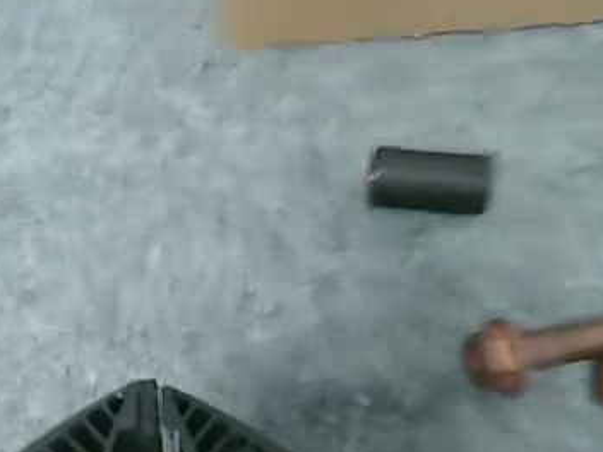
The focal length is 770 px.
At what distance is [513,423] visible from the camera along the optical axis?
21.4 cm

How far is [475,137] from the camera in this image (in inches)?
10.20

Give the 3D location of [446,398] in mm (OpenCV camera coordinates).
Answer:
(39, 47, 216)

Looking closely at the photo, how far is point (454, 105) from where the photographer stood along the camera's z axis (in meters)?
0.265

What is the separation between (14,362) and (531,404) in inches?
5.67

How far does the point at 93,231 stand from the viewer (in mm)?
233

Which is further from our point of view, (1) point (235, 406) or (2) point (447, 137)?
(2) point (447, 137)

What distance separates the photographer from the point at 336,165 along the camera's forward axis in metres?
0.251

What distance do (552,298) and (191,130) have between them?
122mm

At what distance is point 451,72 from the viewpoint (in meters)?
0.272

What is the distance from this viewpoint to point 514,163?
0.837ft

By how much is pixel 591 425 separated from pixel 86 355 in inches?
5.48

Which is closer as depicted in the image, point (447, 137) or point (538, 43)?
point (447, 137)

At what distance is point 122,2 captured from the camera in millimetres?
280

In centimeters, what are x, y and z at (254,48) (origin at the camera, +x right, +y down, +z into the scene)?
(-1.7, -6.2, 27.3)

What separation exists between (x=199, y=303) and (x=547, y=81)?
139mm

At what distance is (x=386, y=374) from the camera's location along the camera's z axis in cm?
21.8

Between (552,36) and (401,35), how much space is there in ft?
0.166

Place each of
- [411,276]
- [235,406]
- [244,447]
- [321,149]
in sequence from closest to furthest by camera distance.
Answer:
[244,447] < [235,406] < [411,276] < [321,149]

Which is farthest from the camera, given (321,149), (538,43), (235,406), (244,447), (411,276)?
(538,43)

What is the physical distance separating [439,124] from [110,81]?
0.111 meters

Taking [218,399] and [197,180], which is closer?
[218,399]

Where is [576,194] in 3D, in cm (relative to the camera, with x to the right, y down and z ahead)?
(8.3, -0.9, 25.1)
